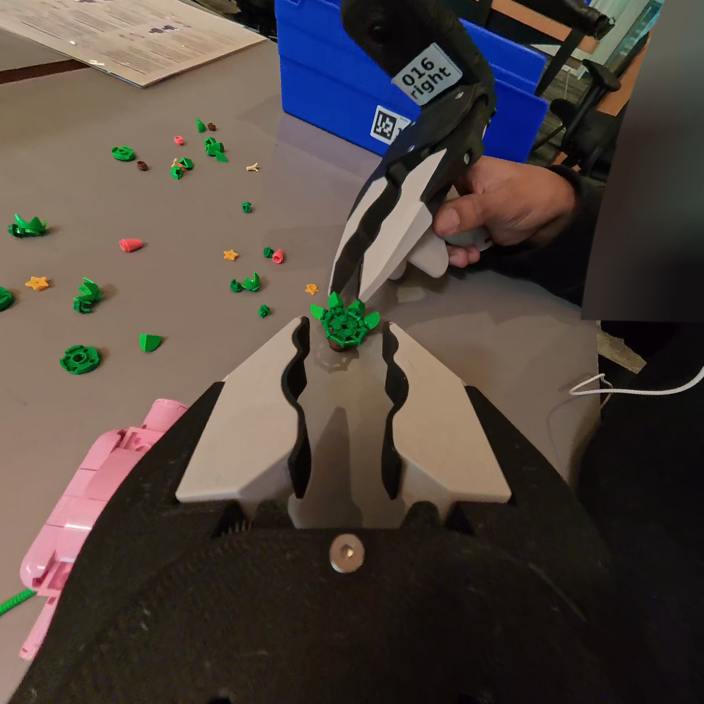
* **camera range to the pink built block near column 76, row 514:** 8.8 cm
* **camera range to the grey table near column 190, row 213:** 23.5 cm
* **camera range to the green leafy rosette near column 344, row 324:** 19.1 cm
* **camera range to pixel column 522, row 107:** 27.2 cm
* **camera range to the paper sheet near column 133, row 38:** 36.2 cm
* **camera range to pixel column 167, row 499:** 6.2 cm
